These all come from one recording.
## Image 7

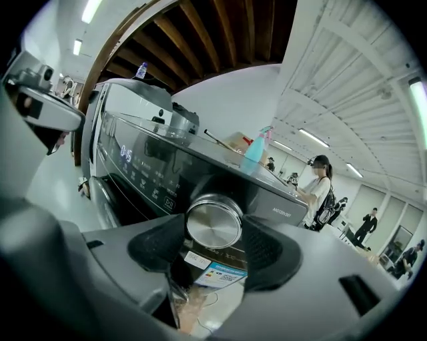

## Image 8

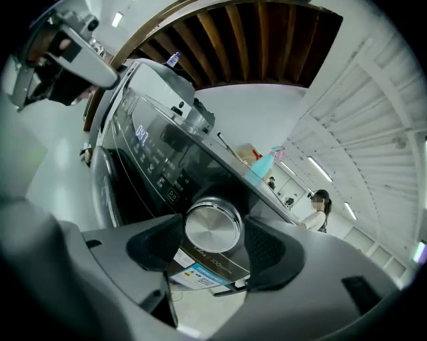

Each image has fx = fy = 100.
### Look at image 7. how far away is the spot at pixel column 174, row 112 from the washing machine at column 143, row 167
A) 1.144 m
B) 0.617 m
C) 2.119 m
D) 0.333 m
A

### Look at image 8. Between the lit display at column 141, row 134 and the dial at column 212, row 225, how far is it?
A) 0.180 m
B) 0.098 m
A

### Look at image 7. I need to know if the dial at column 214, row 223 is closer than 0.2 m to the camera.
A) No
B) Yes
B

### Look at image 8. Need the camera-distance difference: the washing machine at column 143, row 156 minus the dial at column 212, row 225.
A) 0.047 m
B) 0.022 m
A

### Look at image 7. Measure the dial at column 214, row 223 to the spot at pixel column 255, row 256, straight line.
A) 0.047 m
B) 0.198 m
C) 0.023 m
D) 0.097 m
A

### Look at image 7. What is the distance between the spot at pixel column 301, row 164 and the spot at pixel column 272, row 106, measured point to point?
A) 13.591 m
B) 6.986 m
B

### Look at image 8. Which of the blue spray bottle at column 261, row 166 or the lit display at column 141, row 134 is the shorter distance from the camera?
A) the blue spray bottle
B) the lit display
B

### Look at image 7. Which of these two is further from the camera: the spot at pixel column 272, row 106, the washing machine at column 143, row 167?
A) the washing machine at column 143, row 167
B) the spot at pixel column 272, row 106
B

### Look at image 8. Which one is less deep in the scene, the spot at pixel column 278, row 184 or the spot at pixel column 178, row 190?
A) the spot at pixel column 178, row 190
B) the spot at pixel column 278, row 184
A

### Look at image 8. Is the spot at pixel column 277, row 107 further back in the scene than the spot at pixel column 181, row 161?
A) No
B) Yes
B

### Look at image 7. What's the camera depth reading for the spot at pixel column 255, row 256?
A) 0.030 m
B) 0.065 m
B

